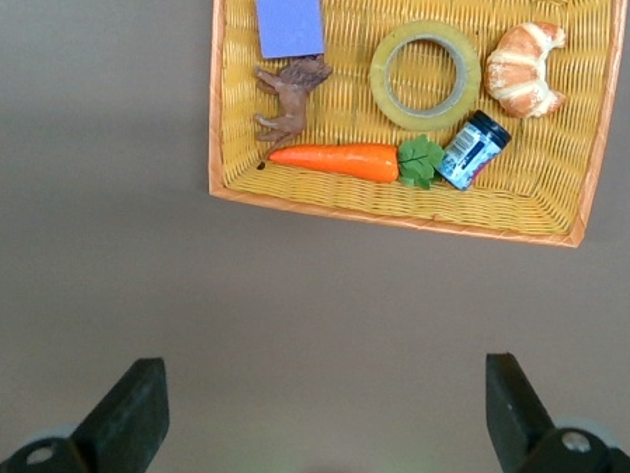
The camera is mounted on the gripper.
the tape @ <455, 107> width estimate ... 110mm
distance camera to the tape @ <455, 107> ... 550mm
